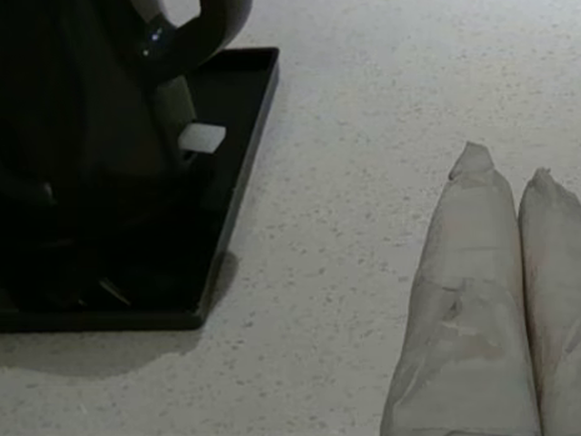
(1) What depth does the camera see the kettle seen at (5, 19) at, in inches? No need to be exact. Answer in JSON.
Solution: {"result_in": 15}
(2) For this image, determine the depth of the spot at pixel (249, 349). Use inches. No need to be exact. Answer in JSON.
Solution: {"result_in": 15}
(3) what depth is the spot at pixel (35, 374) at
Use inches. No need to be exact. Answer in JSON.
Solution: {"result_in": 16}
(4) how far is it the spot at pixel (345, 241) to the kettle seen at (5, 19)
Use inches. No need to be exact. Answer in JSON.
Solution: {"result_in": 7}
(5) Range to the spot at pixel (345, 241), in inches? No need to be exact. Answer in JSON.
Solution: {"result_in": 17}
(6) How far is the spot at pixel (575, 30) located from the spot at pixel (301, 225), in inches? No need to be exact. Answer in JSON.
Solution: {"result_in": 10}
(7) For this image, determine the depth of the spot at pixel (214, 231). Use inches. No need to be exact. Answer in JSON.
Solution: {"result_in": 17}
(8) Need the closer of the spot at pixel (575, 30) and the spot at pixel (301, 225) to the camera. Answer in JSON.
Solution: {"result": "spot at pixel (301, 225)"}
